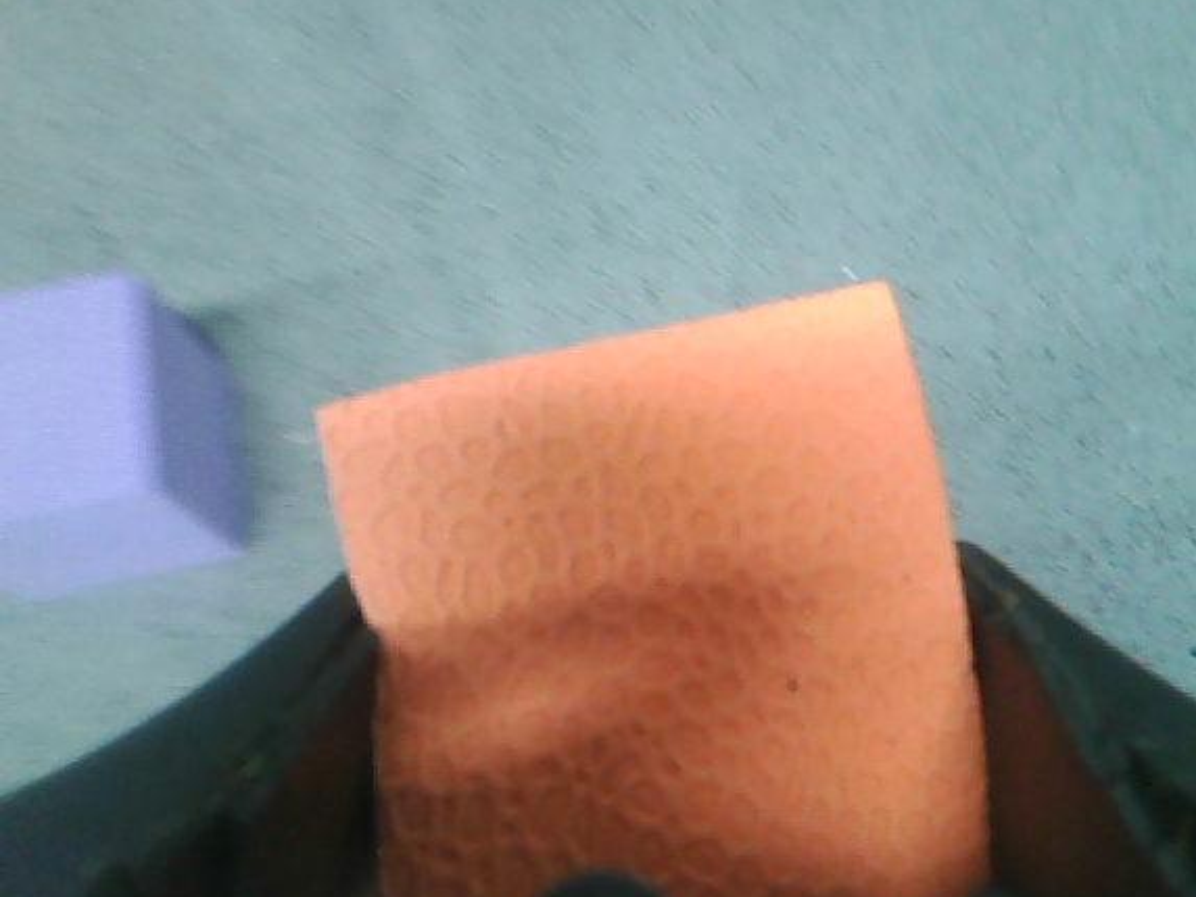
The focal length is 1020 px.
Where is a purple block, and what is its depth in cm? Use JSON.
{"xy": [117, 443], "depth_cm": 24.9}
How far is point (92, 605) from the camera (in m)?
0.292
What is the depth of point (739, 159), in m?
0.360
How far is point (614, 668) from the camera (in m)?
0.091
